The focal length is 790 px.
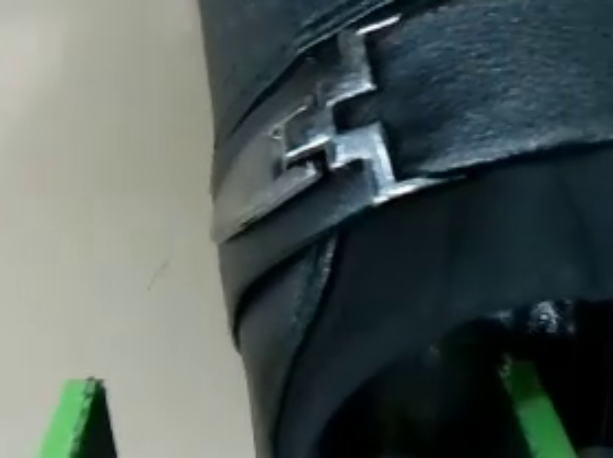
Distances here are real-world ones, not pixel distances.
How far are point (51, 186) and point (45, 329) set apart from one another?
0.123 ft

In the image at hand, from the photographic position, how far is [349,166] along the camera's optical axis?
9.5 centimetres

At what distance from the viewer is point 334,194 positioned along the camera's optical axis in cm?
9.5

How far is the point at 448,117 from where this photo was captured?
0.300 feet

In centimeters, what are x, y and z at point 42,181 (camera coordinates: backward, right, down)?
(-16.8, -5.8, -1.0)

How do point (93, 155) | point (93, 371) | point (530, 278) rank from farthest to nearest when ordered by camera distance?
1. point (93, 371)
2. point (93, 155)
3. point (530, 278)

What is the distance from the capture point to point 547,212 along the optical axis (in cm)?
8.8

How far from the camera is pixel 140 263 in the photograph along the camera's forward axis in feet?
0.589

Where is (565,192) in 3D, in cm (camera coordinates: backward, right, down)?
(-8.8, 3.0, -0.4)

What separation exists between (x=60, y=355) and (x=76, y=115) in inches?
2.42

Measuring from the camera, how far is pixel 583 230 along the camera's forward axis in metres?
0.087

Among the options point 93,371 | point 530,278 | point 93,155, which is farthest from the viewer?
point 93,371

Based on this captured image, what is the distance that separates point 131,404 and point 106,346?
0.018 m

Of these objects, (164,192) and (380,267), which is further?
(164,192)

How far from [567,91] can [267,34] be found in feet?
0.135

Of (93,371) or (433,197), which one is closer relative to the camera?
(433,197)

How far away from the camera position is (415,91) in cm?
9.3

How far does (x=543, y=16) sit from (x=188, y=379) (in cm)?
13.4

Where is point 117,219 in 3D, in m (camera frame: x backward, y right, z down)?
(-0.174, -0.042, -0.002)

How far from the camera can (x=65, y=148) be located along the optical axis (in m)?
0.166

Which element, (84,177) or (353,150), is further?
(84,177)

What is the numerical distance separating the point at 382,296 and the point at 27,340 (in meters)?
0.120

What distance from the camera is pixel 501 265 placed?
0.088 m
